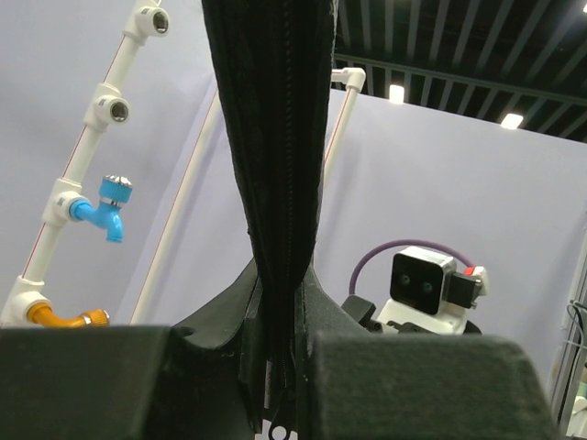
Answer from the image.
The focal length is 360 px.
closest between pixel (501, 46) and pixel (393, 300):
pixel (393, 300)
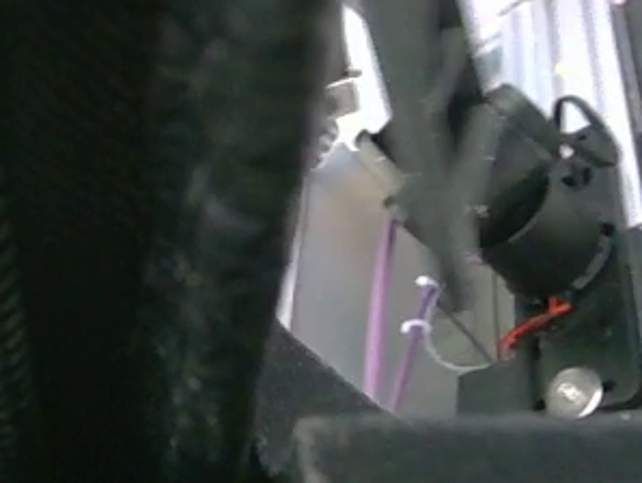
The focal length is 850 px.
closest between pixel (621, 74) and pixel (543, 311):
pixel (543, 311)
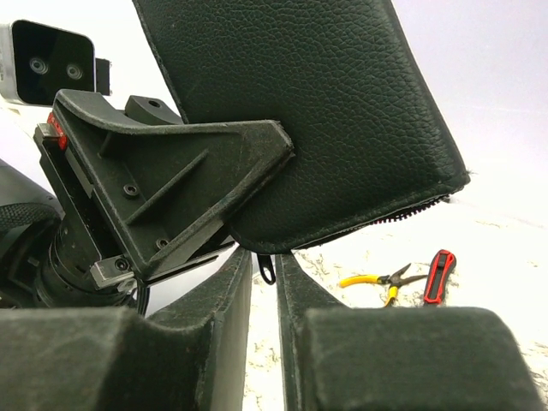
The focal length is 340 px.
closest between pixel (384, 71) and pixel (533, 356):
pixel (384, 71)
